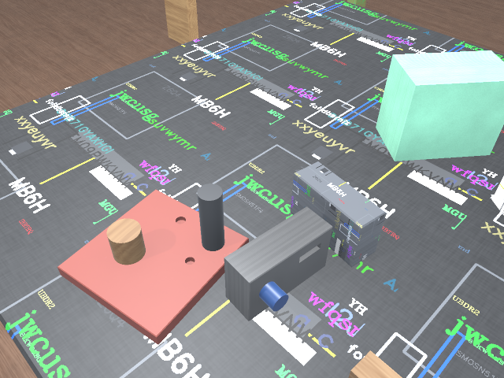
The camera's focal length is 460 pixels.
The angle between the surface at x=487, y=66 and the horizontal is 0°.
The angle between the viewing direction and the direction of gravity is 48°.
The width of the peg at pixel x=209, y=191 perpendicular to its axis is 0.6in.
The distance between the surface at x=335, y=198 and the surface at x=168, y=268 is 4.3in.
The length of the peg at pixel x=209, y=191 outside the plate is 1.7in.
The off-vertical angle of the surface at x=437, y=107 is 0°.
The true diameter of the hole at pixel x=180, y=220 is 0.3in.
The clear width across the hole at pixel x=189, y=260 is 0.2in.
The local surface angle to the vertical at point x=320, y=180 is 90°.
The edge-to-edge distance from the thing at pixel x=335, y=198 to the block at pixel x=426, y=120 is 3.3in.
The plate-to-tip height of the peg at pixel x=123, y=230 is 0.8in.
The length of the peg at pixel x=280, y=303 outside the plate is 0.4in.
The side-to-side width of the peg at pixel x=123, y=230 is 0.8in.
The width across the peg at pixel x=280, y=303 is 0.5in.
